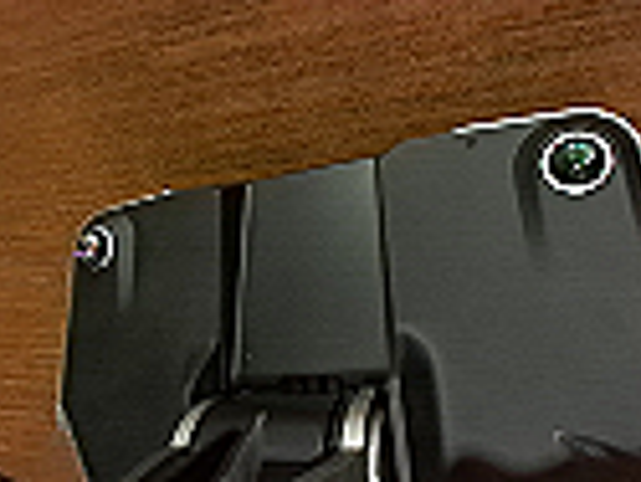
1. depth of the point at (212,69) relative to the point at (361,325), how much more
[centimeters]
25 cm
2. depth of the point at (2,182) relative to the point at (305,310), how much more
[centimeters]
43 cm
3. depth of the point at (187,258) relative to the point at (407,305), how much more
[centimeters]
11 cm
4. Measure how far the point at (2,182) and the point at (305,310) are from each other. [centimeters]
77 cm
